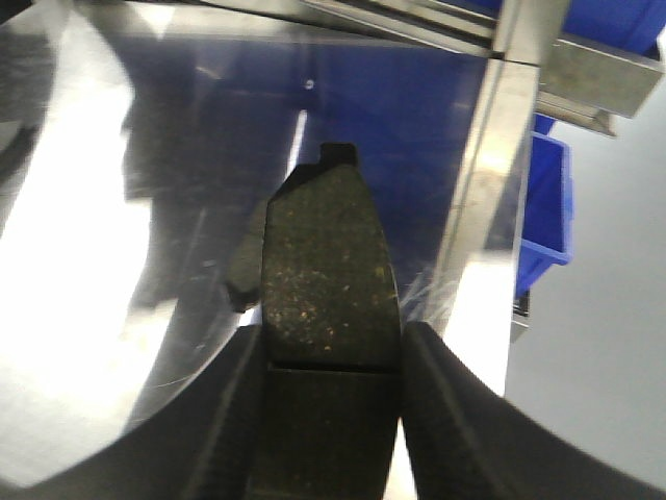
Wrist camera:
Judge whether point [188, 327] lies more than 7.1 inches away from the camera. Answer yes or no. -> Yes.
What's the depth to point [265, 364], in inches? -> Around 4.7 inches.
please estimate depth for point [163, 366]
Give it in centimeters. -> Around 32.7 centimeters.
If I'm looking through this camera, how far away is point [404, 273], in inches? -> Around 15.0 inches.
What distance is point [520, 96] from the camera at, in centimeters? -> Around 55.2 centimeters.
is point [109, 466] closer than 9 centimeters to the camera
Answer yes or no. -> Yes.
